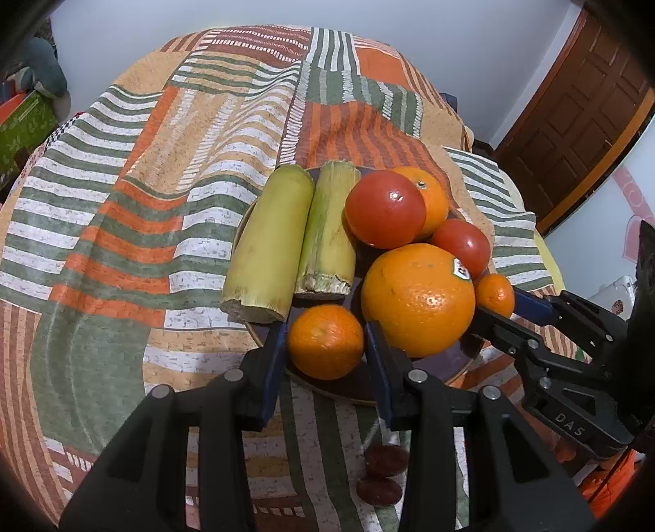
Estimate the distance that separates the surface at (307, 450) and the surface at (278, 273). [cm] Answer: I get 9.7 centimeters.
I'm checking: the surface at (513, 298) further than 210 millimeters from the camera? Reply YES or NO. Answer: NO
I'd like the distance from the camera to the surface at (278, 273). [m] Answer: It's about 0.119 meters away.
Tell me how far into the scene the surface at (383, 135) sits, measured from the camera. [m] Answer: Somewhere near 0.288 meters.
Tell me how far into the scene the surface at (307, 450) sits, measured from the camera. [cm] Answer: 10.8 centimeters.
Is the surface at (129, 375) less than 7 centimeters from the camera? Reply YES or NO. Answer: NO
